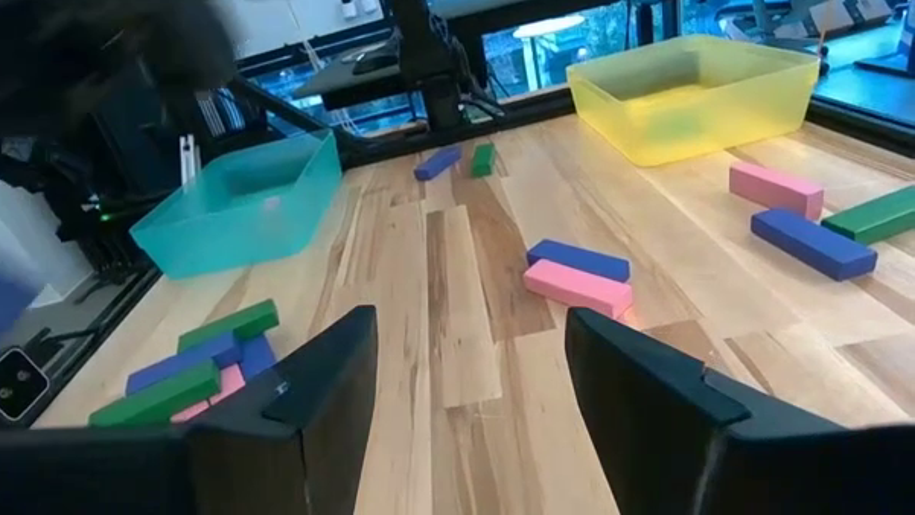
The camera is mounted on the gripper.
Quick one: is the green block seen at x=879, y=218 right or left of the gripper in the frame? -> right
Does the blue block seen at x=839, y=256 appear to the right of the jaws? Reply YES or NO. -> YES
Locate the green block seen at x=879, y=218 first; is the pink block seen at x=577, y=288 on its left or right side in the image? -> left
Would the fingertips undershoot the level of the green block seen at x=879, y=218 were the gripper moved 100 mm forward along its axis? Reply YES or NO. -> YES
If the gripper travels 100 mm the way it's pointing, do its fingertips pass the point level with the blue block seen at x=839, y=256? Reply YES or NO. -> NO
